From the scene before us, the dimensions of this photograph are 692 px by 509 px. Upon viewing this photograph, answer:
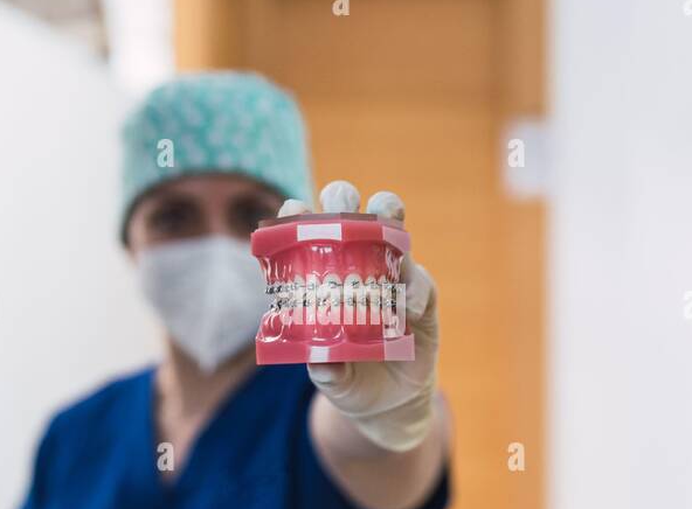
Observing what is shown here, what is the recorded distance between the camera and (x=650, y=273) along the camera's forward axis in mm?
1327

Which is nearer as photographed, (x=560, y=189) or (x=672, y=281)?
(x=672, y=281)

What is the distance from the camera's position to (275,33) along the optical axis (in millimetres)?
3070

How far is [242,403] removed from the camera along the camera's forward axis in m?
0.98

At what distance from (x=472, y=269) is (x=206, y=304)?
2.17 metres

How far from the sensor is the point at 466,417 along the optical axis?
304 cm

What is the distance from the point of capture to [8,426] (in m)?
1.69

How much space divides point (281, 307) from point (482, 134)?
8.63ft

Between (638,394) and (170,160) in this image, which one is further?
(638,394)

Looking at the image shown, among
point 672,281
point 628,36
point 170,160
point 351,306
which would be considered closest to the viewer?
point 351,306

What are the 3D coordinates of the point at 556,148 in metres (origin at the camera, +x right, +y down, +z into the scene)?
(0.59, -0.29, 2.99)

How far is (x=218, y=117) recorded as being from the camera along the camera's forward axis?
96 centimetres

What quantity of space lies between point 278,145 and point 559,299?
6.95 ft

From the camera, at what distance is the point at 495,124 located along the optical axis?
309 centimetres

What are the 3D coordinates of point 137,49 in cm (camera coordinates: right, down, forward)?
(-46, -45, 236)

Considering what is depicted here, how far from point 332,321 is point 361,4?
8.69ft

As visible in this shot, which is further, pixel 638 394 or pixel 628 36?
pixel 628 36

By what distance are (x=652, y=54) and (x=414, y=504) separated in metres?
0.77

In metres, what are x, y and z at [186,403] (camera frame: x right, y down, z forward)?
(-0.16, 0.15, 1.03)

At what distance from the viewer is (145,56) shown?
2.37 meters

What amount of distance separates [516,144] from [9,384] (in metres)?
1.69

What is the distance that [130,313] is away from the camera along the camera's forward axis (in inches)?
88.6

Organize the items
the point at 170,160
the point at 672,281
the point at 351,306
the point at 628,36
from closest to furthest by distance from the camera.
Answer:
the point at 351,306, the point at 170,160, the point at 672,281, the point at 628,36
